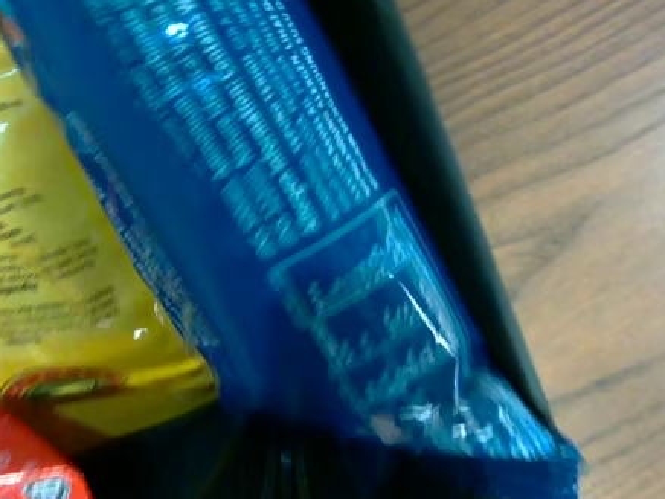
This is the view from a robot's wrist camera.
The distance from the camera to the point at (182, 251) comes out to 64 mm.
Of the two, the point at (496, 423) and the point at (179, 415), the farther is the point at (179, 415).
Relative to the camera, the point at (592, 405) sits at a depth of 184 mm.
In this image, the depth of the point at (244, 217) is roughly 61 mm.
The range from the camera to the point at (459, 138) is 154 mm.
